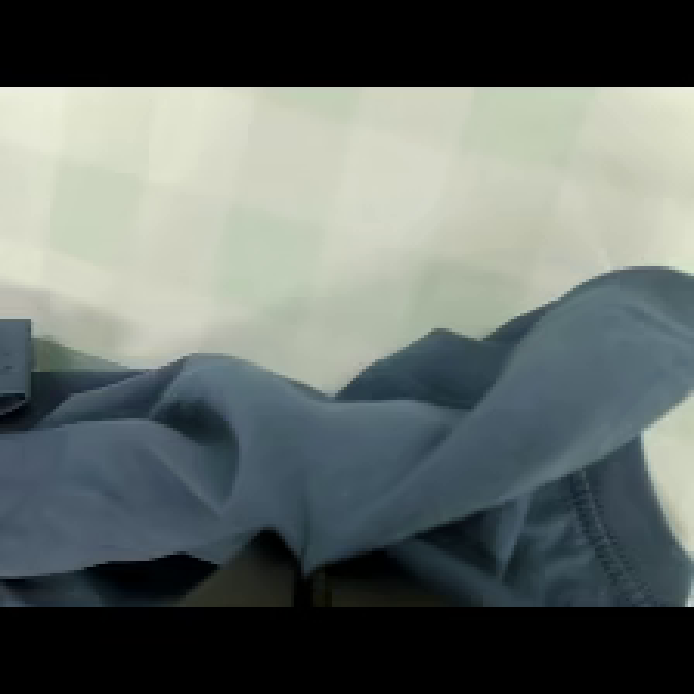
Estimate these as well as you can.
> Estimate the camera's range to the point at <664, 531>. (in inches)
10.1 in.
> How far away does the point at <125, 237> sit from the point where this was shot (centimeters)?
29.4 cm.
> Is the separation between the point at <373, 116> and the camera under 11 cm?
No.
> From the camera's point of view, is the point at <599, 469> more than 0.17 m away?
Yes.
